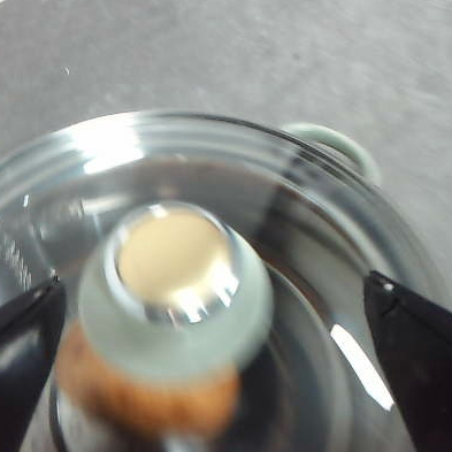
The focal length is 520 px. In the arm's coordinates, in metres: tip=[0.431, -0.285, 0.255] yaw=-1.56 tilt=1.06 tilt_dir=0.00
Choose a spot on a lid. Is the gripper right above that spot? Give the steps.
Lid: at (37, 219)
Where the gripper would land: (213, 382)
Gap right in the image ~ -0.087 m
Gap up in the image ~ 0.091 m
Image right, in the arm's axes = (cos(yaw), sin(yaw)) = (cos(-1.56), sin(-1.56)) = (0.011, -1.000)
Image up, in the arm's axes = (-sin(yaw), cos(yaw)) = (1.000, 0.011)
Move = gap right * image right + gap up * image up = -0.087 * (0.011, -1.000) + 0.091 * (1.000, 0.011) = (0.090, 0.088) m
Target = tip + move = (0.431, -0.285) + (0.090, 0.088) = (0.521, -0.197) m
Length of the move = sqrt(0.090**2 + 0.088**2) = 0.126 m
Lined up (within 0.02 m)? 0.126 >= 0.02, so no
